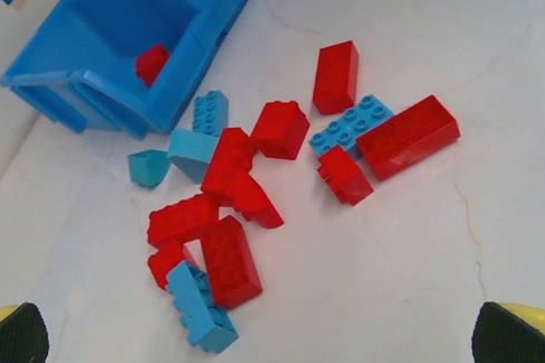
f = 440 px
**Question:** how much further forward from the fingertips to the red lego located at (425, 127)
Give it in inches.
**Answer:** 8.5 in

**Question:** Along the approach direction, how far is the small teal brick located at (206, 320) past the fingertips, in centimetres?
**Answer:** 15.1 cm

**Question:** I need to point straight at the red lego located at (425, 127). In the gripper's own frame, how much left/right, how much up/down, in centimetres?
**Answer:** Right: 11.7 cm; down: 3.7 cm

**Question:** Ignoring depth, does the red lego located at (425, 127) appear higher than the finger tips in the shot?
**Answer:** Yes

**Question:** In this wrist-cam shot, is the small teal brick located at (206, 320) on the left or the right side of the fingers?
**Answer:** Left

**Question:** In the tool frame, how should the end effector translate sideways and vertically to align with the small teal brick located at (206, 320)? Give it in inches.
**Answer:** Left: 1.3 in; down: 6.0 in

